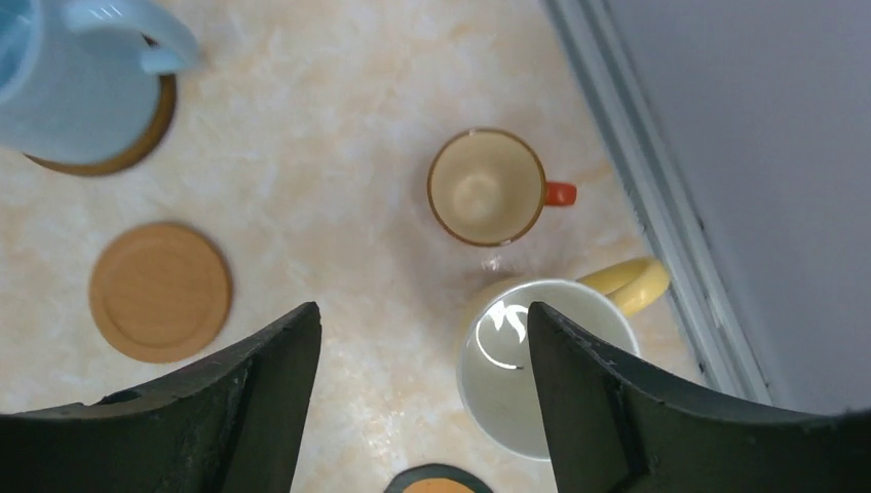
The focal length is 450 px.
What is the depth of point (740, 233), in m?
0.286
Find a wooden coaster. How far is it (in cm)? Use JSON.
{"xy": [161, 285], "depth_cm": 28.7}
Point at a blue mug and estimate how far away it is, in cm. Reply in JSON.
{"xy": [82, 67], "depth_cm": 22.3}
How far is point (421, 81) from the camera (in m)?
0.297
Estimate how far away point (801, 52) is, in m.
0.201
